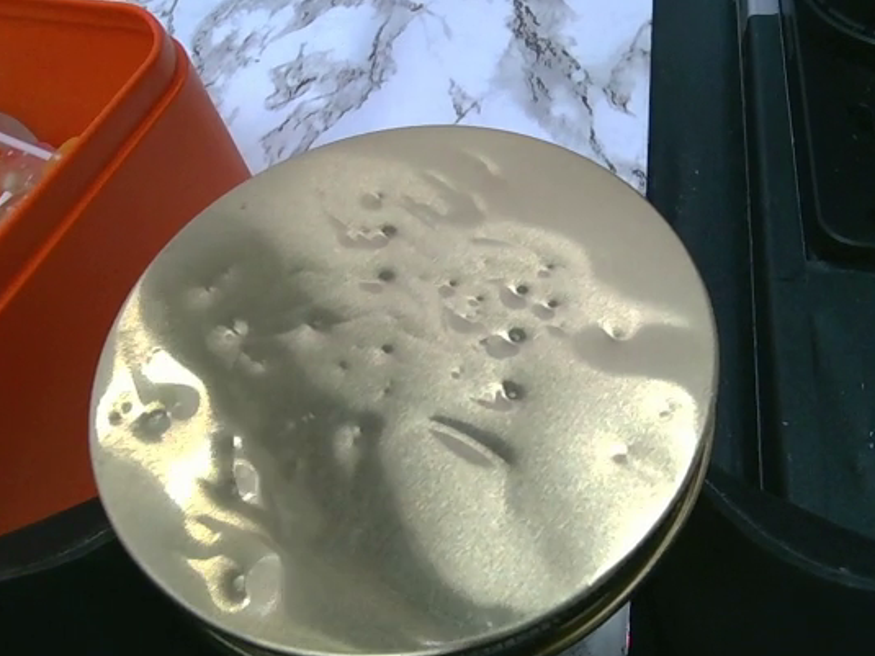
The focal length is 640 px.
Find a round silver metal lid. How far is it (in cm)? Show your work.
Position in the image: (404, 390)
Endpoints: (103, 503), (703, 291)
Apparent size = sqrt((703 - 103)**2 + (503 - 291)**2) = 636 px
True size ~ 7.7 cm
Distance = focal length * true size / apparent size = 640 * 7.7 / 636 = 7.7 cm
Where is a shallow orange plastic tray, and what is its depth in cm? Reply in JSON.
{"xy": [84, 67], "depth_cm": 17.4}
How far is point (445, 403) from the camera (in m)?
0.076
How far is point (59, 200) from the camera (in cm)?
12.2
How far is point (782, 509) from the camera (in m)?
0.091
